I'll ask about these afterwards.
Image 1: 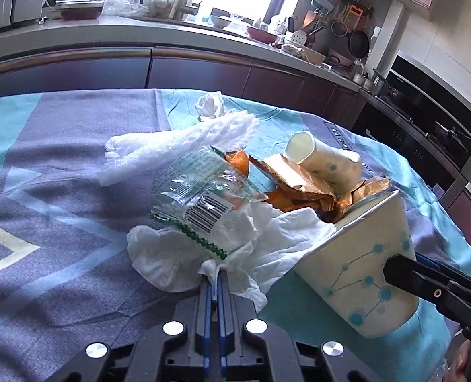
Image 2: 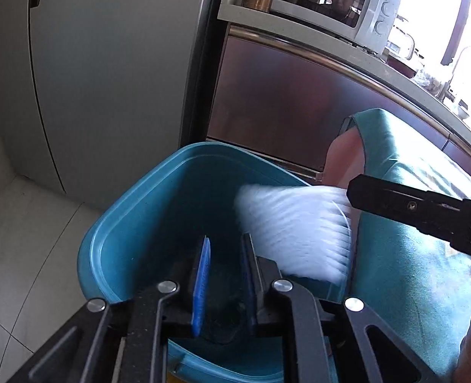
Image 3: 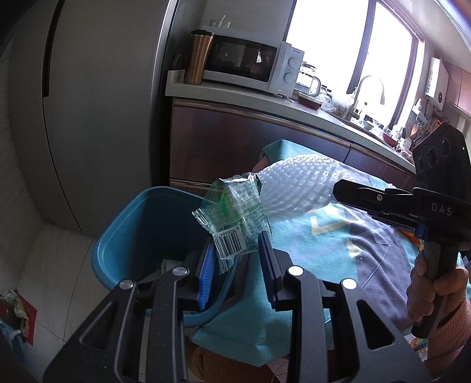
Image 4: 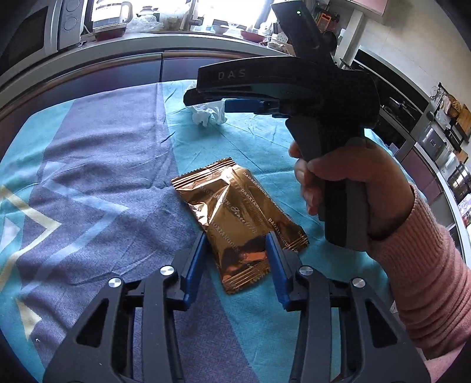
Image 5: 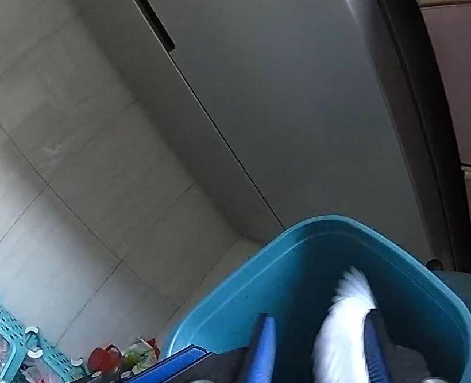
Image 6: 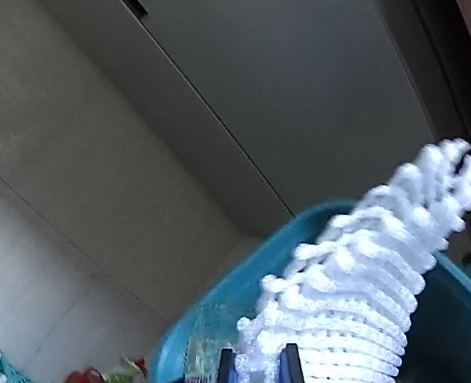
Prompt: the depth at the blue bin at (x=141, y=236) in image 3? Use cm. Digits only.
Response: 29.1

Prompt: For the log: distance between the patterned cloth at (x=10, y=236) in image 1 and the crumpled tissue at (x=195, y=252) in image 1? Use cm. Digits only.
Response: 12.2

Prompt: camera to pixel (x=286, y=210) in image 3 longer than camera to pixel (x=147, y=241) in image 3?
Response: no

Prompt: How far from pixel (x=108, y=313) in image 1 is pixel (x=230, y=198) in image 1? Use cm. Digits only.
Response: 9.0

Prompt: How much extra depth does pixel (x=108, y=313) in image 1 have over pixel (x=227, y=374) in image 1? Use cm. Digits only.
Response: 4.3

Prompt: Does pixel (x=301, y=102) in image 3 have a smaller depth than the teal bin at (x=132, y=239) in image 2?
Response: no

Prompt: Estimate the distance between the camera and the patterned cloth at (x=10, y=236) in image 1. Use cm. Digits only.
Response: 10.5

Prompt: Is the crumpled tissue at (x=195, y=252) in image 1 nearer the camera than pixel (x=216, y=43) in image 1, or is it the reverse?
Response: crumpled tissue at (x=195, y=252) in image 1

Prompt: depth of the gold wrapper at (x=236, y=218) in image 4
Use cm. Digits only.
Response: 12.4

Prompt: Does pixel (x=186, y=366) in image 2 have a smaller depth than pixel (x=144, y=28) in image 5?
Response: yes

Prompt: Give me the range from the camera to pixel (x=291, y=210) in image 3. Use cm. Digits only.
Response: 15.1

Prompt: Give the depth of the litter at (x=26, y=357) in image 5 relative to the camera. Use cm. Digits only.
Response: 88.9

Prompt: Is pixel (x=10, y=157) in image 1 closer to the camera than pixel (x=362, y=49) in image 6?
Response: yes

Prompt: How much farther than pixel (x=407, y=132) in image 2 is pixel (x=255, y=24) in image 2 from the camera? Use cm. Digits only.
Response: 8.3

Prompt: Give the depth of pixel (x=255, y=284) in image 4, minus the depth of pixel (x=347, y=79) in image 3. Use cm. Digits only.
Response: -90.7

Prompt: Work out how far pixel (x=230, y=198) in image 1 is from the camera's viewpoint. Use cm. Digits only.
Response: 13.7

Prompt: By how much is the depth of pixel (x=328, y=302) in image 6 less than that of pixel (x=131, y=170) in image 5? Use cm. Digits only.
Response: 110.2

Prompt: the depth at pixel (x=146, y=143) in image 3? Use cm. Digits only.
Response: 49.4

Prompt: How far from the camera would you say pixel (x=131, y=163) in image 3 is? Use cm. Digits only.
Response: 52.8

